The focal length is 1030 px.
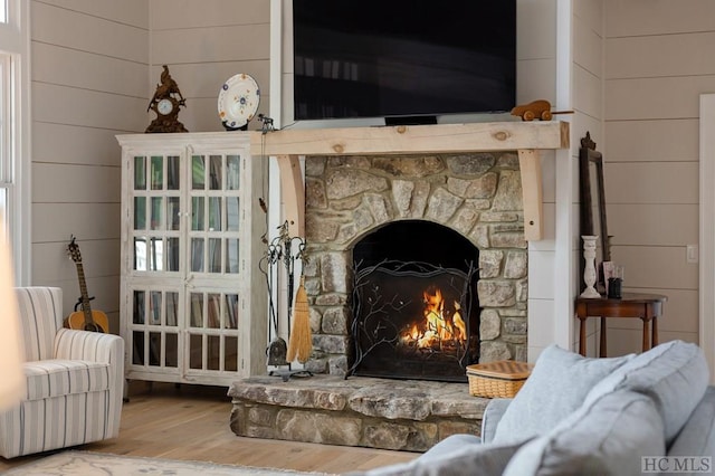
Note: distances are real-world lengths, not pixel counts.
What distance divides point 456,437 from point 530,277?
222cm

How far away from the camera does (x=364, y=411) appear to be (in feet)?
17.2

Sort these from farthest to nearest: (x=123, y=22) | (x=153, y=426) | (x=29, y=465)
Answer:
(x=123, y=22) → (x=153, y=426) → (x=29, y=465)

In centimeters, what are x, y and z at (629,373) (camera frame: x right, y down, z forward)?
(62, 31, 236)

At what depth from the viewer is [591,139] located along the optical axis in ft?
19.0

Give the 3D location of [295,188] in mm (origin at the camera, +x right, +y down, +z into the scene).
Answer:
(-345, -277, 5766)

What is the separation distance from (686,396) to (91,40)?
5.20 meters

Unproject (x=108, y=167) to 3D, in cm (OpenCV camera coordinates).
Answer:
(-163, -47, 680)

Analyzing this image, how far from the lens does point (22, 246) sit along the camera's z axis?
6082 mm

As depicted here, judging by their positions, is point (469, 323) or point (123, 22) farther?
point (123, 22)

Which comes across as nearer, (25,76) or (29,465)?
(29,465)

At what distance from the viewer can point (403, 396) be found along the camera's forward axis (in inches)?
206

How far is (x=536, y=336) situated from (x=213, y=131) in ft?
9.08

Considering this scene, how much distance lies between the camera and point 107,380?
5234 mm

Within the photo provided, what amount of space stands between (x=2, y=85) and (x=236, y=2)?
5.55 feet

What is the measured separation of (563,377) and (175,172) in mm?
4038

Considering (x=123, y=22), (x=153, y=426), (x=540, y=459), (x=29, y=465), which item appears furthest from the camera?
(x=123, y=22)

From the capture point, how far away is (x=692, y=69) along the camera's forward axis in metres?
5.98

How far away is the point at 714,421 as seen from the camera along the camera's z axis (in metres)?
2.41

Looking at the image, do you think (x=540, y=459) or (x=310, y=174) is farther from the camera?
(x=310, y=174)

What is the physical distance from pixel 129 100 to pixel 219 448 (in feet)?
9.15

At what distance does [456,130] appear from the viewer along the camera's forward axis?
5250 mm

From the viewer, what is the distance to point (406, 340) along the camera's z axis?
5734 millimetres
